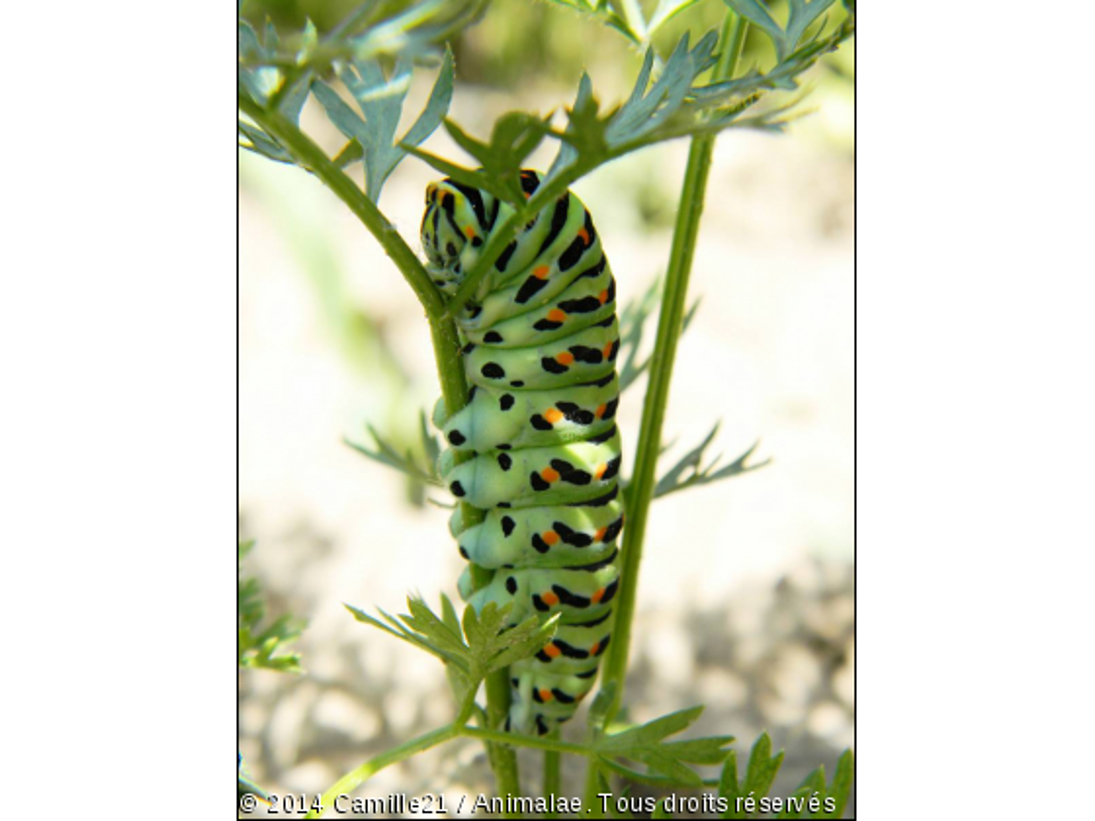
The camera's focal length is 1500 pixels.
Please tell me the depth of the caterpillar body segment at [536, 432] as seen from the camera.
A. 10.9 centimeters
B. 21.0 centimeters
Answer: A
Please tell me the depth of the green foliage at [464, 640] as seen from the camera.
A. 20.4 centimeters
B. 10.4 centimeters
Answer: B
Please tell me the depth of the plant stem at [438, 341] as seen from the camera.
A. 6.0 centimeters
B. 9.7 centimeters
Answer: B
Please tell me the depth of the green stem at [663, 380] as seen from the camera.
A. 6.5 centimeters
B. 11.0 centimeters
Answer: B
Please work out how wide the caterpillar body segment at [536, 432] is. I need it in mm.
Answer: 12 millimeters
